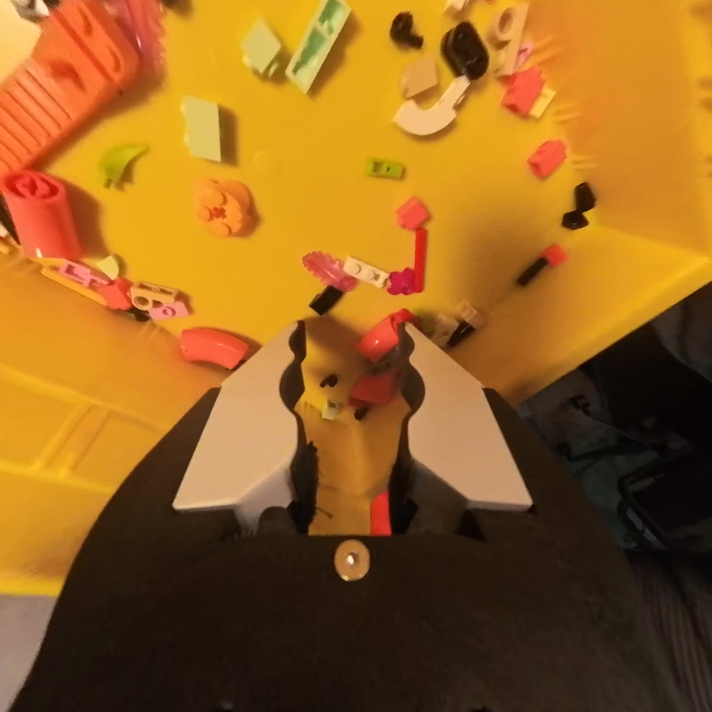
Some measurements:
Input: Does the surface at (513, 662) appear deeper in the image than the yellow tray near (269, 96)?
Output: No
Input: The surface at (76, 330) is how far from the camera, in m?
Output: 0.119 metres
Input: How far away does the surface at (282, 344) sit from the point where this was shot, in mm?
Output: 113 millimetres
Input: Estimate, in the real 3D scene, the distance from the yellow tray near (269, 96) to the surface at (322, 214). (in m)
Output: 0.041 metres
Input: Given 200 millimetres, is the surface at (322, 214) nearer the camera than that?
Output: Yes
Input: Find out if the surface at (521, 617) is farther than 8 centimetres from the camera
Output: No
